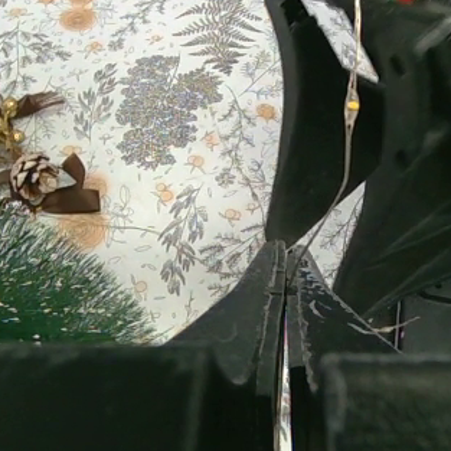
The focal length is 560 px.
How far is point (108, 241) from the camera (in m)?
0.47
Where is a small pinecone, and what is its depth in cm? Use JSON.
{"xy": [35, 176], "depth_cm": 46.3}
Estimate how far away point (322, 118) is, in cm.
25.9
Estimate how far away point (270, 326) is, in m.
0.09
